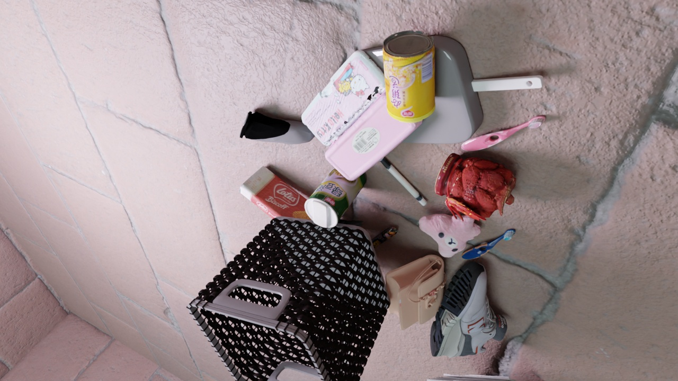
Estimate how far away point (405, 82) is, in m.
0.615
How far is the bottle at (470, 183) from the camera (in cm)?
73.7
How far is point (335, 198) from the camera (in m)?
0.851
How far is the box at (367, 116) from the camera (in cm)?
78.5
